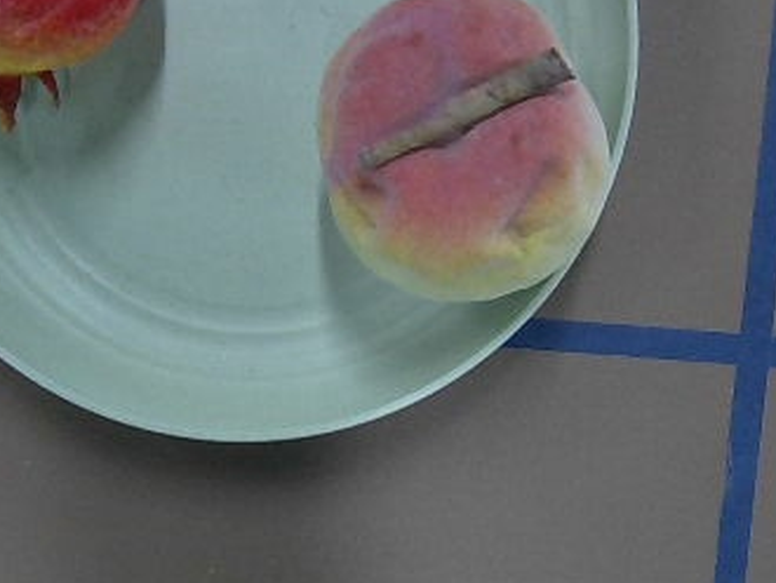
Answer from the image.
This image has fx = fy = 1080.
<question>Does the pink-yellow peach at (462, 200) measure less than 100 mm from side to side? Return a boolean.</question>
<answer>true</answer>
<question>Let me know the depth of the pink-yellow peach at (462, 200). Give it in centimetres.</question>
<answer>26.8 cm</answer>
